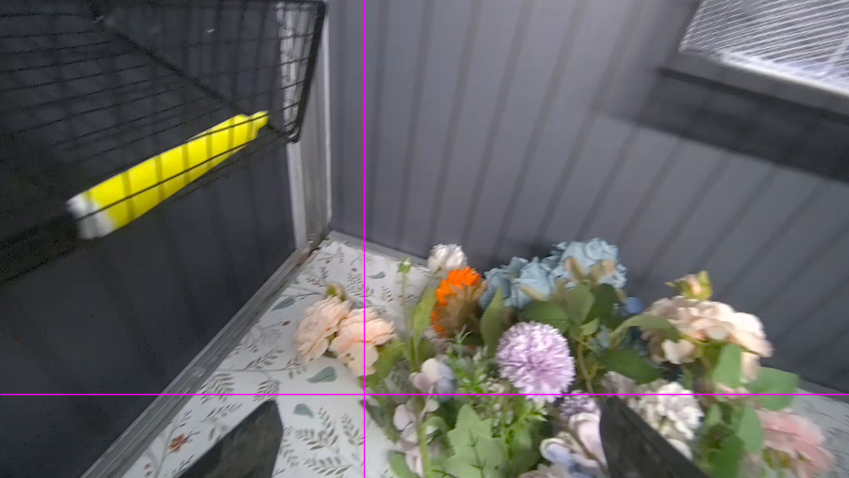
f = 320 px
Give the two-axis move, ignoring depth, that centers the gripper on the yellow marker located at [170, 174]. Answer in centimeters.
11.7 cm left / 4.6 cm up.
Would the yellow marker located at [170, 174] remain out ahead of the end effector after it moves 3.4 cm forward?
Yes.
